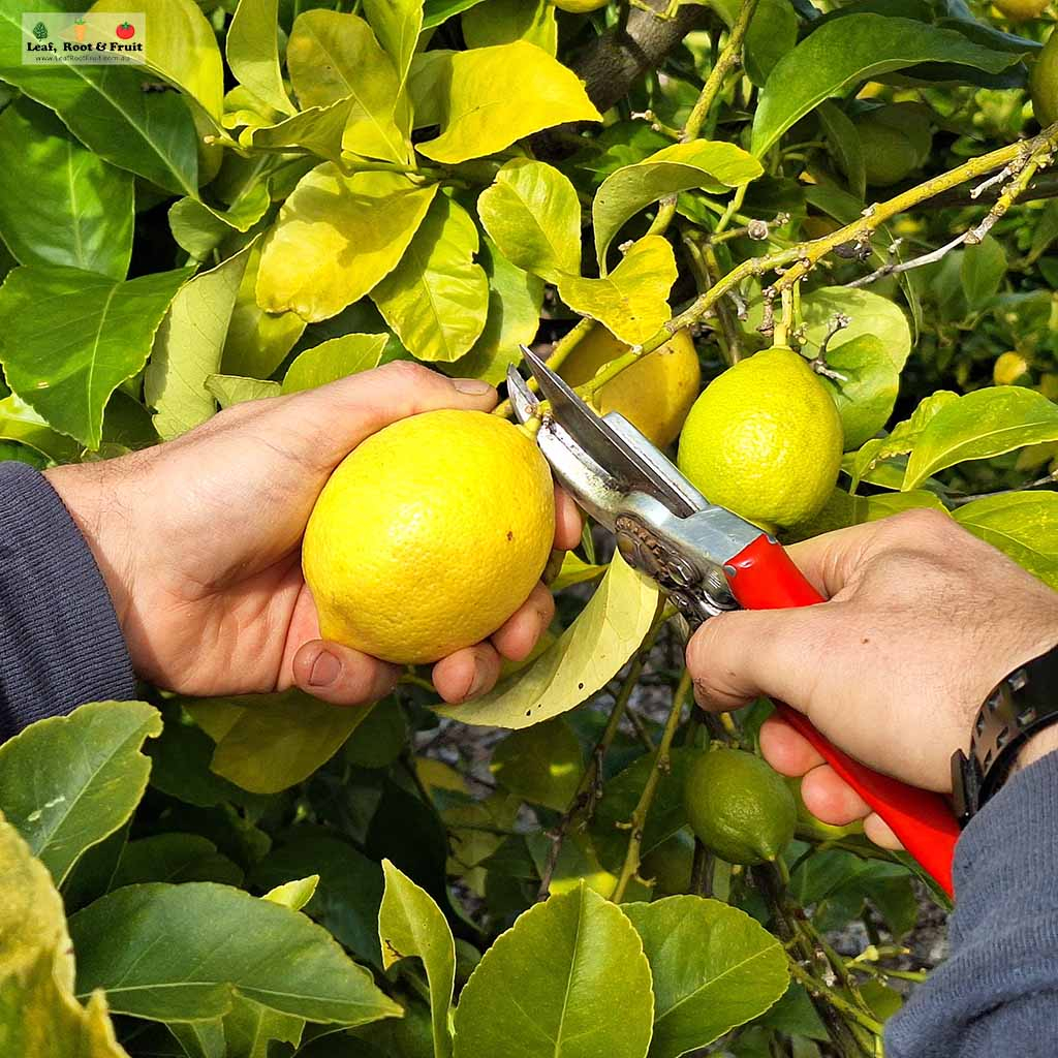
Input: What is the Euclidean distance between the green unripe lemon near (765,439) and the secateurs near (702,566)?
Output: 48 mm
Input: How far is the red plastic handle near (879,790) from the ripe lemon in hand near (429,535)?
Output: 167 mm
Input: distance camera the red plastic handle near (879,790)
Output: 581 mm
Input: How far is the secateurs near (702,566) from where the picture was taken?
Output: 600 mm
